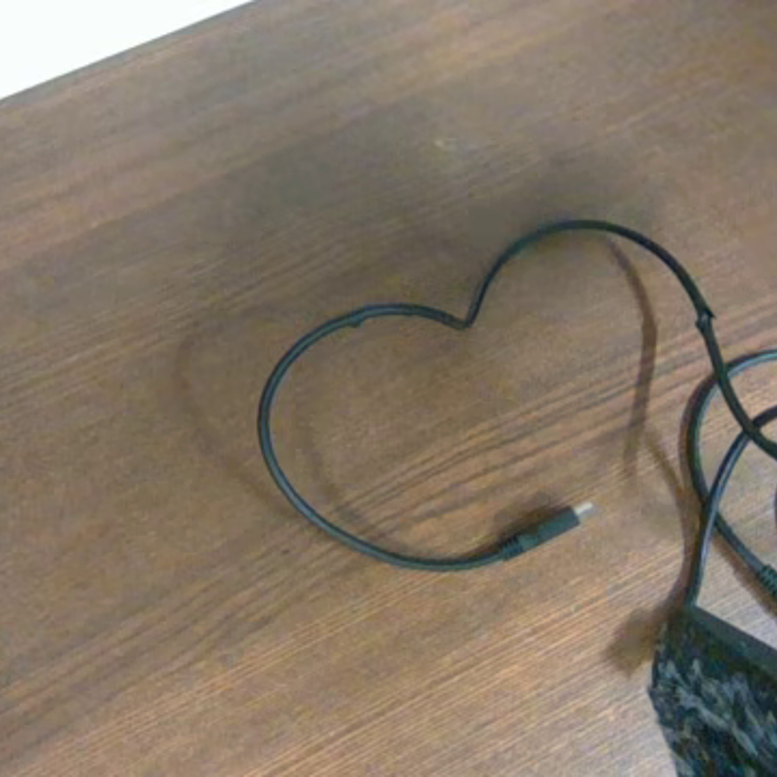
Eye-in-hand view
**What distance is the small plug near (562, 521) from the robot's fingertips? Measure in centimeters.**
Around 29.3 cm

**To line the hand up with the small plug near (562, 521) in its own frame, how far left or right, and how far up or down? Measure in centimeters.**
11.9 cm right, then 14.7 cm down

